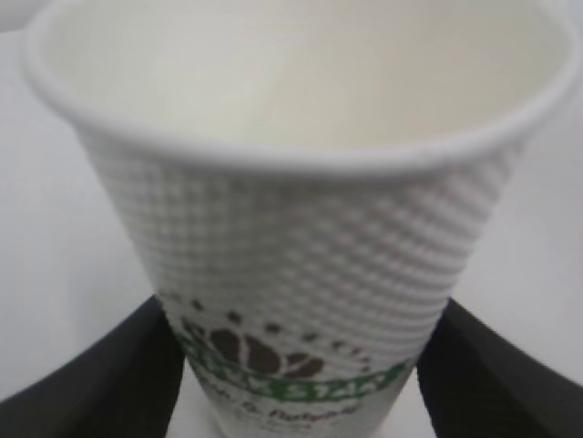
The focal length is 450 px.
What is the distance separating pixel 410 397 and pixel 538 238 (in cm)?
10.3

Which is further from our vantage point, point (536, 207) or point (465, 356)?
point (536, 207)

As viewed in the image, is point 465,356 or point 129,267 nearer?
point 465,356

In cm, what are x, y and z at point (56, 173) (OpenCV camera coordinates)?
(-11.4, -1.5, 21.9)

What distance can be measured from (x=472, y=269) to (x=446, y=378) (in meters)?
0.11

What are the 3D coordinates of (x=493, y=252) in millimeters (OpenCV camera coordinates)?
(90, 22, 201)

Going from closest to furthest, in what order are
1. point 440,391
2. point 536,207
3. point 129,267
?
1. point 440,391
2. point 129,267
3. point 536,207

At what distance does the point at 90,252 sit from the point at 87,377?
12.1 centimetres

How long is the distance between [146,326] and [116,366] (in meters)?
0.01

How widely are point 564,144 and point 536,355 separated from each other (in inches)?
5.64

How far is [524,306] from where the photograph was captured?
0.18m

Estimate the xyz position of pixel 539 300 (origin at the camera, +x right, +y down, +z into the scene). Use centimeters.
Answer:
(10.1, 4.0, 18.5)

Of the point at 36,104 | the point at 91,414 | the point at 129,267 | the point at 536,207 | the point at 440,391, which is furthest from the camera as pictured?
the point at 36,104

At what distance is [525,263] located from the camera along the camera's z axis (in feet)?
0.65

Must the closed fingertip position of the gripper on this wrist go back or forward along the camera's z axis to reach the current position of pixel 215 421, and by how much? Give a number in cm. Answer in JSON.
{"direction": "forward", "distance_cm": 2.5}

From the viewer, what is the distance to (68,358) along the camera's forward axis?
15.7 centimetres

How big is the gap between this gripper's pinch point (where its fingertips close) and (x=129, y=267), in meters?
0.09

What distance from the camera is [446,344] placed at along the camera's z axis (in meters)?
0.10

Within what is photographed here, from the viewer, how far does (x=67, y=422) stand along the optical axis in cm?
6.4

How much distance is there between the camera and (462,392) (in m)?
0.09

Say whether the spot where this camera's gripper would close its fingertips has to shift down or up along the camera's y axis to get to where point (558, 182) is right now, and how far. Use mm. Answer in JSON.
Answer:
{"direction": "up", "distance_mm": 43}

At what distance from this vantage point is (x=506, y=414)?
0.07 meters

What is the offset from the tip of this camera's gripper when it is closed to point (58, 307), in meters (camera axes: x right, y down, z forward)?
(-0.090, 0.007, 0.050)

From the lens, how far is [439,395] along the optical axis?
0.336ft

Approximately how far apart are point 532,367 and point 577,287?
134 millimetres

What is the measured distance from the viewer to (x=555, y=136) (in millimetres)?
264
